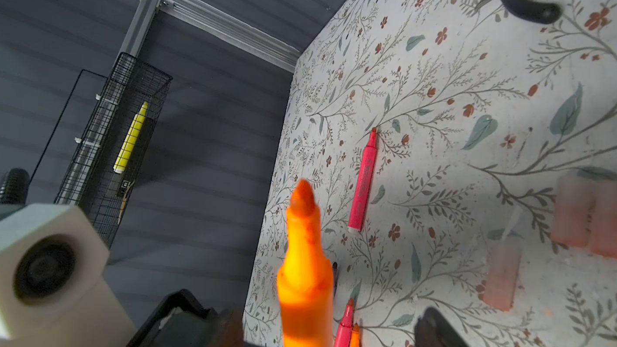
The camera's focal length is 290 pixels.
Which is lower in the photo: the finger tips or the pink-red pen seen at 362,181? the finger tips
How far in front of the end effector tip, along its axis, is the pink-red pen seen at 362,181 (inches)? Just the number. 9.4
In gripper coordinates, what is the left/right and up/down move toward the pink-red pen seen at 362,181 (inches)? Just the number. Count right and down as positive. (+1.6, +3.8)
